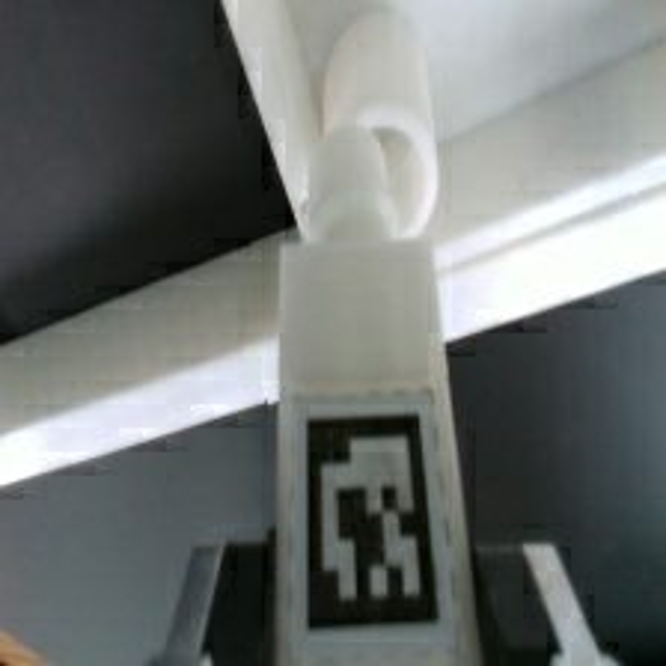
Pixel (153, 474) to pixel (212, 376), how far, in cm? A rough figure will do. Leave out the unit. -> 12
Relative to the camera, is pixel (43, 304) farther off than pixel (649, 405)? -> no
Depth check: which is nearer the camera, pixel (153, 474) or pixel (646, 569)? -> pixel (153, 474)
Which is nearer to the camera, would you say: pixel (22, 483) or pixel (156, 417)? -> pixel (156, 417)
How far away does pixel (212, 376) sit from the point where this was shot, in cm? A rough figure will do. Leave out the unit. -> 18
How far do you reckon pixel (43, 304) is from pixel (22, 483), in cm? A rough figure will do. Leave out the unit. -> 11
